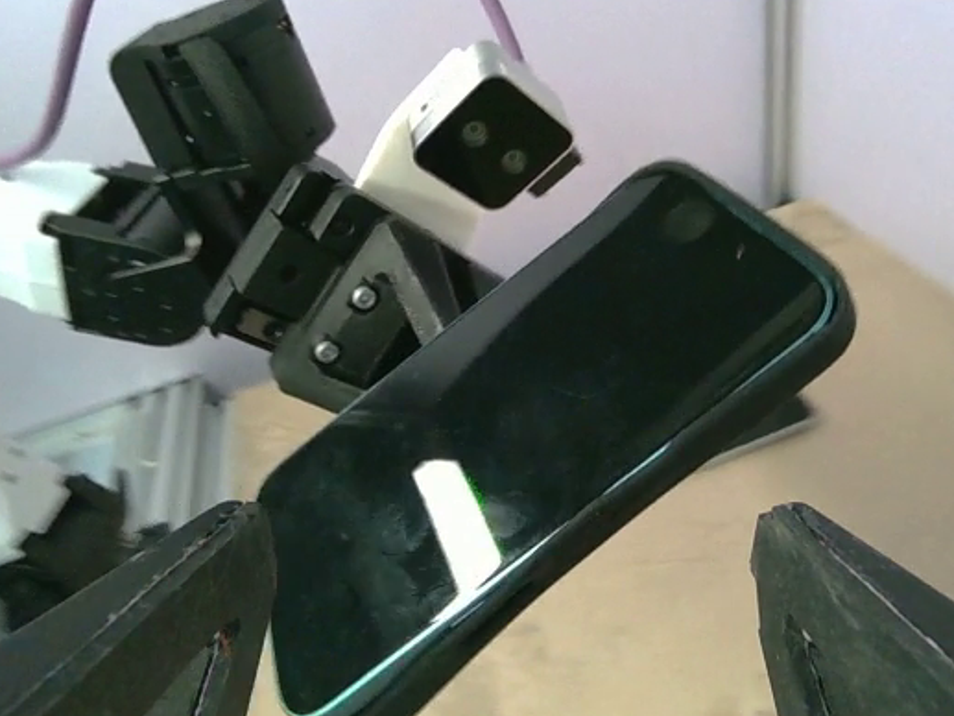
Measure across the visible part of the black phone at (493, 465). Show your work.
True size ≈ 14.7 cm
Opposite edges: (274, 651), (779, 225)
Size in pixels = √((779 − 274)² + (651 − 225)²) = 661 px
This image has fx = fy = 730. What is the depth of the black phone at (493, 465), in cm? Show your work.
Depth = focal length × true size / size in pixels = 730 × 14.7 / 661 = 16.2 cm
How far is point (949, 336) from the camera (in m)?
0.639
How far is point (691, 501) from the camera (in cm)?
55.7
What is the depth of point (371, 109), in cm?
71.5
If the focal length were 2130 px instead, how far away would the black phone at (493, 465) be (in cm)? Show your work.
Depth = focal length × true size / size in pixels = 2130 × 14.7 / 661 = 47.4 cm
